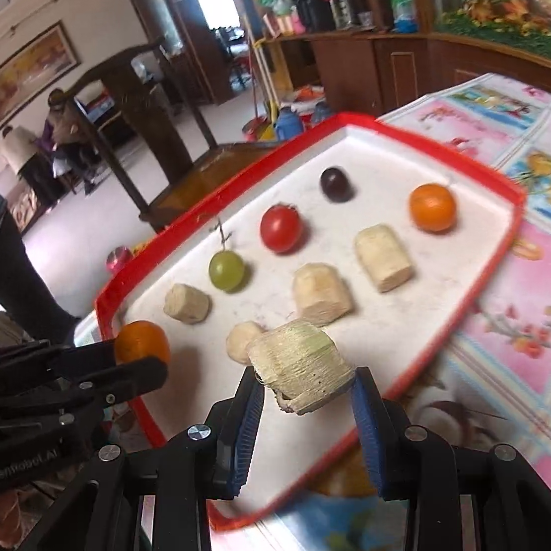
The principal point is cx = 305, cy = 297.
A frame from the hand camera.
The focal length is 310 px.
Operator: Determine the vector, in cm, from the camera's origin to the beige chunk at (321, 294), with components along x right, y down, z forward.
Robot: (1.0, -0.1, 16.3)
